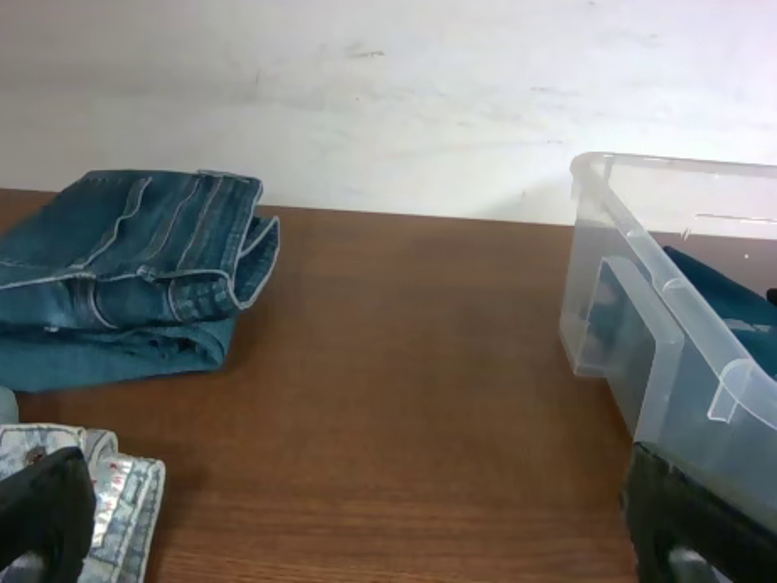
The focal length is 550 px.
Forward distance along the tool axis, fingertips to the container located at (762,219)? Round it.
Roughly 0.32 m.
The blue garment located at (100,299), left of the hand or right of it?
Left.
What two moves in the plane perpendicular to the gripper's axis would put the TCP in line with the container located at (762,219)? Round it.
Right: 0.30 m and down: 0.07 m.
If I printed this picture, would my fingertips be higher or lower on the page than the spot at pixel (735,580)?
Higher.
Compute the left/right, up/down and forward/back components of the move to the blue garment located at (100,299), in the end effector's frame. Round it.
Left: 0.17 m, down: 0.09 m and forward: 0.24 m.
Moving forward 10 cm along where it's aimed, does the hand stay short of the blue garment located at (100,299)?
Yep.
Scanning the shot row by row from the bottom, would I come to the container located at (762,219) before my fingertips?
Nope.
